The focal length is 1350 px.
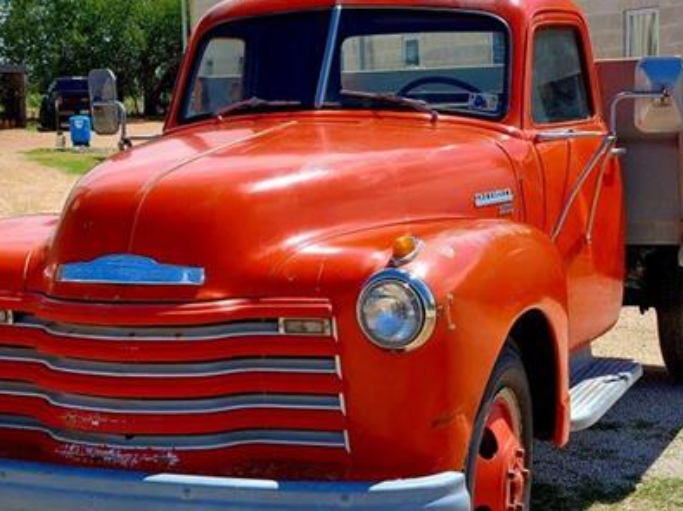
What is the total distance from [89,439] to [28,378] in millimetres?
301

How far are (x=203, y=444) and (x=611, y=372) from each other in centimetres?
246

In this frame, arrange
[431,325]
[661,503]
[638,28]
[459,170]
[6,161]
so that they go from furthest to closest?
[6,161]
[638,28]
[661,503]
[459,170]
[431,325]

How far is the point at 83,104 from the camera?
42099 millimetres

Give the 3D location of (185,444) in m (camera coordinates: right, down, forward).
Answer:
(-0.46, 0.56, 3.97)

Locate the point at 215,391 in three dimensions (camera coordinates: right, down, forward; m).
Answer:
(-0.37, 0.40, 3.93)

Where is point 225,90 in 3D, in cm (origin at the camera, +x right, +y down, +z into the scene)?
(-49, -70, 577)

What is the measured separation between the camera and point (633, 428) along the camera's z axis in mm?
6939

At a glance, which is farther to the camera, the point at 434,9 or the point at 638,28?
the point at 638,28

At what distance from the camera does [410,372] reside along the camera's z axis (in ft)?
12.6

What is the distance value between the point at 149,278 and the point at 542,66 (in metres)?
2.36

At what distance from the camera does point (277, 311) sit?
3.88m

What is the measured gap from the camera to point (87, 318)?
13.2 feet

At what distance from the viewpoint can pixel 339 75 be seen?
544cm

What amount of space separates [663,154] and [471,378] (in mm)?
2902

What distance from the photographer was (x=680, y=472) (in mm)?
6170

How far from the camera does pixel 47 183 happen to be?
2313 cm

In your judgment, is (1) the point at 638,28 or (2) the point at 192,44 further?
(1) the point at 638,28

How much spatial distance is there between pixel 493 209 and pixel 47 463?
188cm

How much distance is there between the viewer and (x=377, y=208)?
14.8ft

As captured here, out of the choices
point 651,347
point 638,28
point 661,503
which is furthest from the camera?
point 638,28

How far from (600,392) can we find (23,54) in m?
53.9

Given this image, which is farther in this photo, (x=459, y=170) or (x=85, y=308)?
(x=459, y=170)
